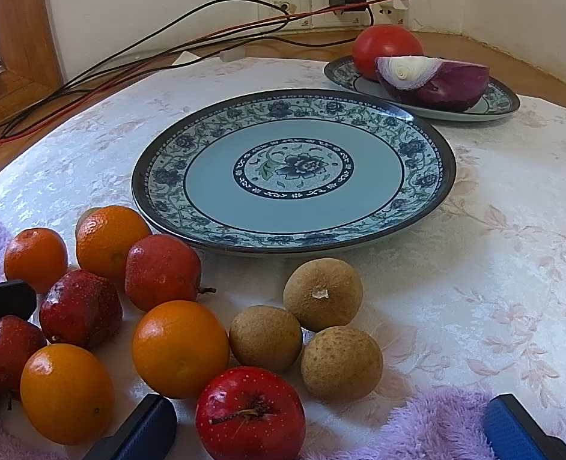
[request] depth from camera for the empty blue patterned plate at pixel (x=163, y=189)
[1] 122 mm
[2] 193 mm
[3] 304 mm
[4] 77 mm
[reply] [2]
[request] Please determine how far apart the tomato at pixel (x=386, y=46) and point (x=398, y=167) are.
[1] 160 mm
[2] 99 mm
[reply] [1]
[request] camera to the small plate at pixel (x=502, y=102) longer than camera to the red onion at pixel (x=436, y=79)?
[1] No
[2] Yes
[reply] [2]
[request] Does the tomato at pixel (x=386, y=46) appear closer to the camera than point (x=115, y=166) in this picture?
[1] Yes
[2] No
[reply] [2]
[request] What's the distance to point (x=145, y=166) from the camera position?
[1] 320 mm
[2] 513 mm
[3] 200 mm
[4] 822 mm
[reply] [3]
